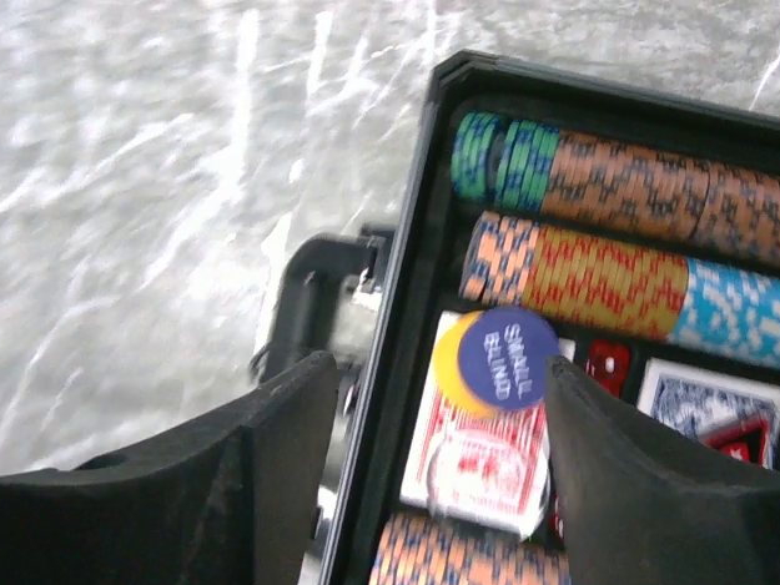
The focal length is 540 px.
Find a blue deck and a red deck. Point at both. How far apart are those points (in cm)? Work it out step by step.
Blue deck: pixel (706, 397), depth ≈ 25.3 cm
Red deck: pixel (453, 428), depth ≈ 25.6 cm
Gap across the image ≈ 12.0 cm
Depth gap = 25.6 − 25.3 = 0.3 cm
Distance = √(gap across the image² + depth gap²) = √(12.0² + 0.3²) = 12.0 cm
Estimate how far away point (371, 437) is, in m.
0.24
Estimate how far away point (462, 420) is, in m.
0.26
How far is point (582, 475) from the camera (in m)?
0.10
